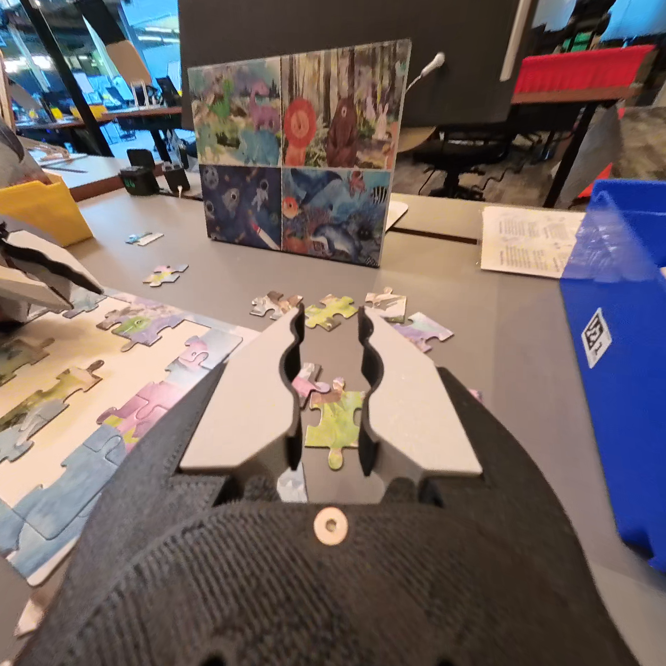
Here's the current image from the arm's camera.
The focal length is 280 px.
How far into the scene is the surface at x=354, y=84, counting from the camera, in centimeters? No need to be exact. Answer in a sentence.
=> The surface at x=354, y=84 is at a depth of 30 cm.
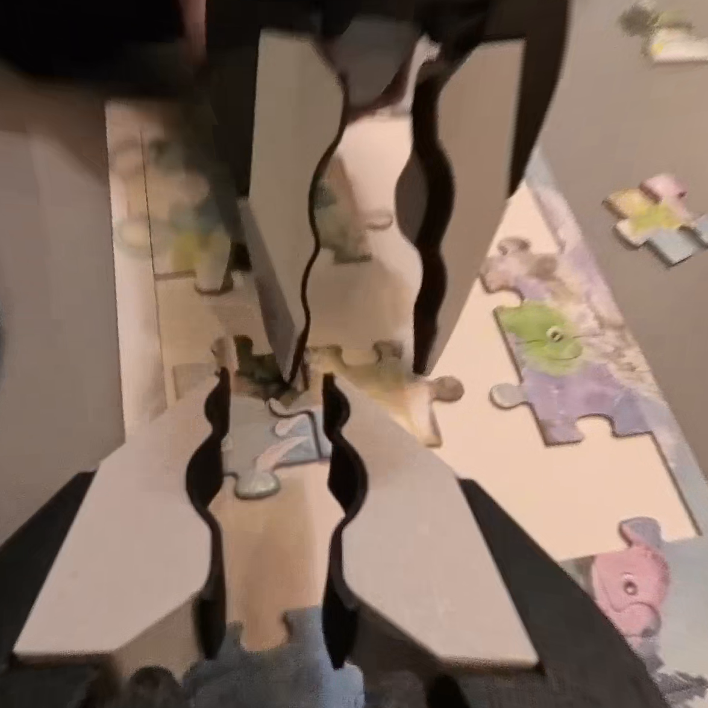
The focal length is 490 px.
How far into the scene is the surface at x=155, y=621, counting from the camera, in centimeters? No need to be exact. Answer in a sentence.
=> The surface at x=155, y=621 is at a depth of 6 cm.
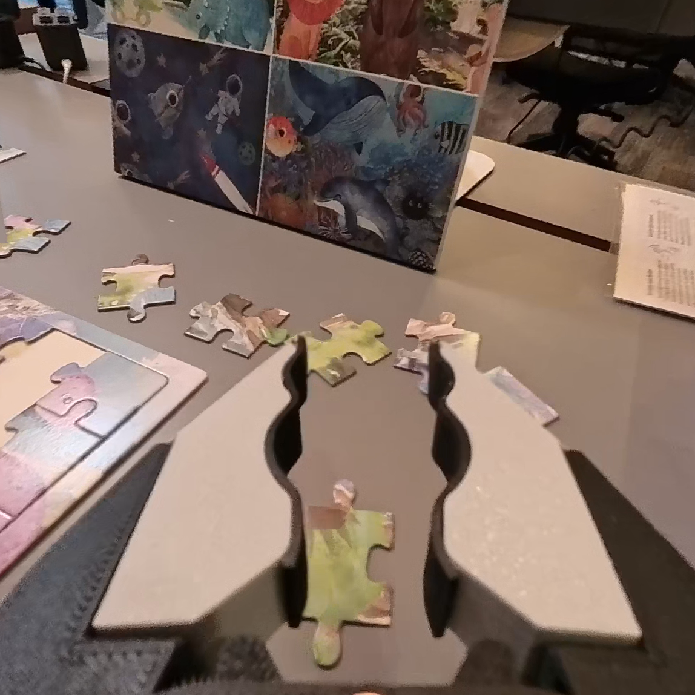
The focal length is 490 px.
How far into the scene is the surface at x=528, y=60, counting from the camera, in centimeters? No need to be exact. Answer in a sentence.
=> The surface at x=528, y=60 is at a depth of 191 cm.
